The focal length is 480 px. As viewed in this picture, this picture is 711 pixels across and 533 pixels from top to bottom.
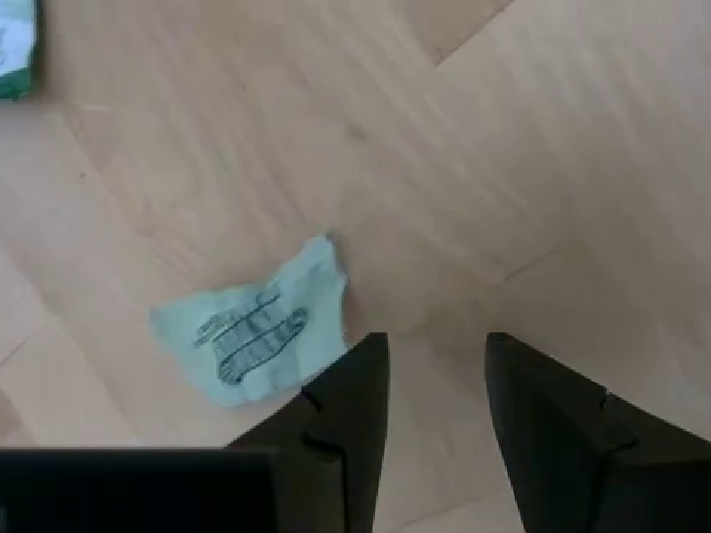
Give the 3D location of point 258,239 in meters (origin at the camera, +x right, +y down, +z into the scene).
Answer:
(-0.025, -0.007, 0.126)

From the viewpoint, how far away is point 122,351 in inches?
6.05

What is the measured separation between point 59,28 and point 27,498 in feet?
0.46

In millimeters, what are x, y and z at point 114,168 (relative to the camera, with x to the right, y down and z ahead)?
(-67, -28, 139)

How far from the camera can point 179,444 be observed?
153 millimetres

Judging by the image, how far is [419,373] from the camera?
115mm

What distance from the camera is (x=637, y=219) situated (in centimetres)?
9.0

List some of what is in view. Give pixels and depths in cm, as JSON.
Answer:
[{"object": "crumpled Stevia packet", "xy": [255, 339], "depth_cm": 12.9}]

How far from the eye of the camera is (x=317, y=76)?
110 mm

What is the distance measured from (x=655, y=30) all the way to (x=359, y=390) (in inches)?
3.27

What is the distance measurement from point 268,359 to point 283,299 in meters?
0.02

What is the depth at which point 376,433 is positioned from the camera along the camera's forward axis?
0.276 feet

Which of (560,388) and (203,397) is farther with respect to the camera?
(203,397)

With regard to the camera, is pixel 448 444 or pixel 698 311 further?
pixel 448 444

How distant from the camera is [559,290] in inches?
3.89

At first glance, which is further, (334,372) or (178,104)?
(178,104)

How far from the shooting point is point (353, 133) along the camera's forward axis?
110 millimetres

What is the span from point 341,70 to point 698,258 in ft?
0.28
